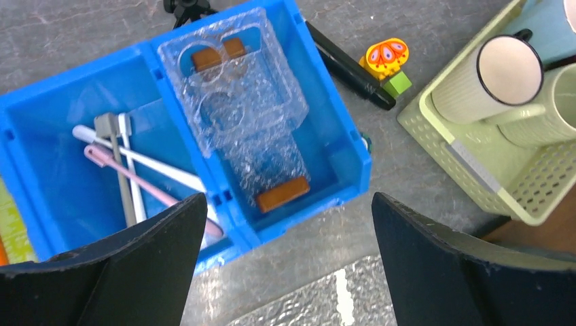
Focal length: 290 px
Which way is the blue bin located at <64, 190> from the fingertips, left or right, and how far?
0.226 m to the left
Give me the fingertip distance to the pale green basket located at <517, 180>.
approx. 0.429 m
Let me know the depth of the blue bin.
approx. 0.291 m
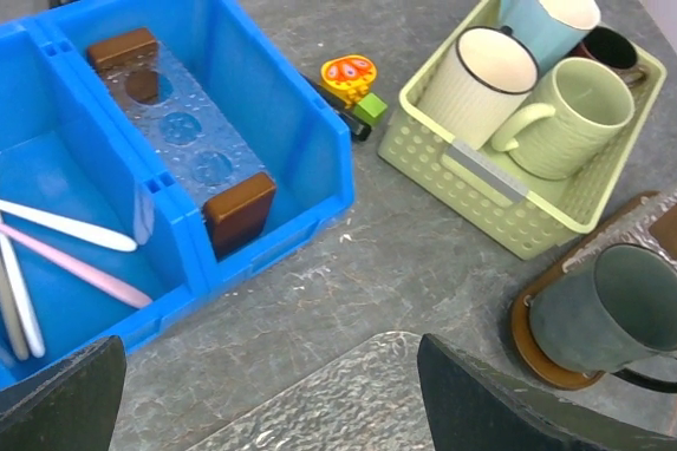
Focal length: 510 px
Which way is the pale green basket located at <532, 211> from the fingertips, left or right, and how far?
0.233 m to the right
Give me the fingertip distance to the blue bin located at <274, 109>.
approx. 0.333 m
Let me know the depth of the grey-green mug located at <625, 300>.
approx. 0.435 m
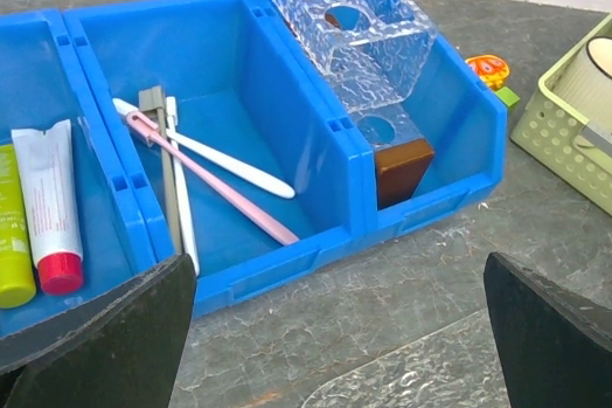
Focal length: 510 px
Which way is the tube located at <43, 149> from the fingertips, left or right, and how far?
0.243 m to the left
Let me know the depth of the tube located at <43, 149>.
approx. 0.410 m
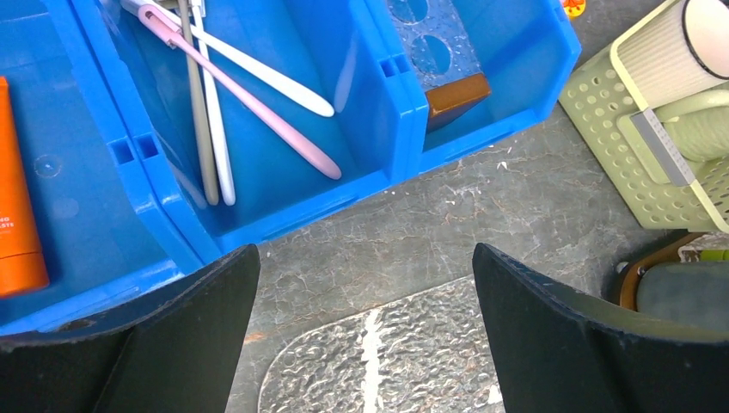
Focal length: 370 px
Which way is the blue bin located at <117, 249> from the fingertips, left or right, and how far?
0.182 m to the left
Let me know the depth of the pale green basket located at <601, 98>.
approx. 0.359 m
